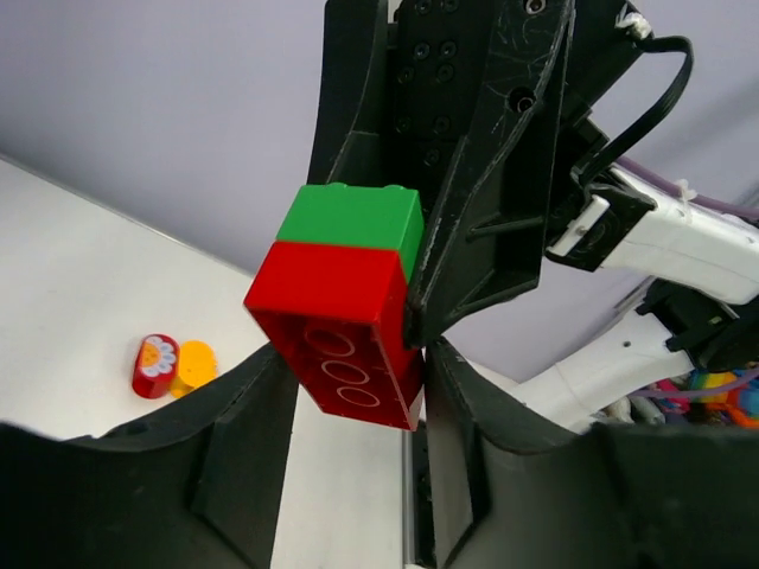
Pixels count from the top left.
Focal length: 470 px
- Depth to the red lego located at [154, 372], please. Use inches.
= 18.3
